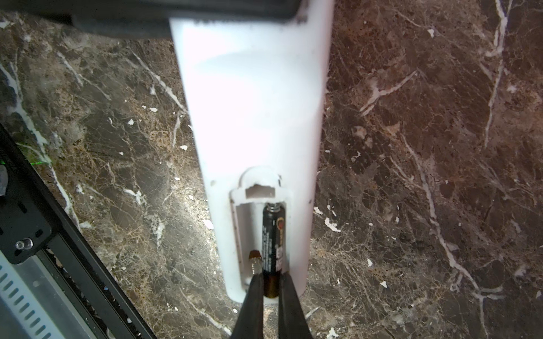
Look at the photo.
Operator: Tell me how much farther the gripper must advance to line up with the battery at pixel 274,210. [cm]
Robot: The battery at pixel 274,210: 0.6 cm.
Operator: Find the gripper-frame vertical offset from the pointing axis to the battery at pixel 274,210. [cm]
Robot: It's 3.8 cm up.
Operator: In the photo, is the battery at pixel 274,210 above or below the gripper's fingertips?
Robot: The battery at pixel 274,210 appears above the gripper's fingertips in the photo.
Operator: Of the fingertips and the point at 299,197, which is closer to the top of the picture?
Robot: The point at 299,197 is nearer the top of the picture than the fingertips.
